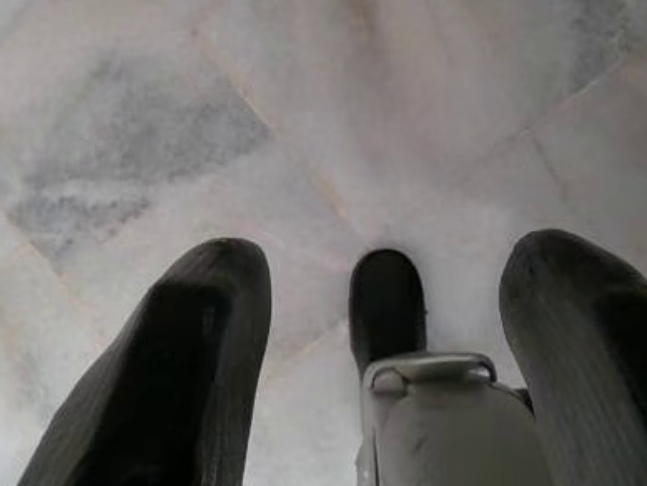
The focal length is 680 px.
Input: Is pixel x=285, y=10 more than 30 centimeters from where the picture was taken?
Options: No | Yes
Output: Yes
Input: What's the range from the camera to pixel x=471, y=138?
Options: 65 centimeters | 42 centimeters | 27 centimeters
Output: 65 centimeters
Input: depth from camera for pixel x=228, y=218
Options: 14 centimeters | 66 centimeters | 31 centimeters
Output: 66 centimeters
Input: Tell me how far into the scene pixel x=153, y=128 sits, measured from the camera.
Options: 42 centimeters | 66 centimeters | 105 centimeters | 27 centimeters
Output: 66 centimeters
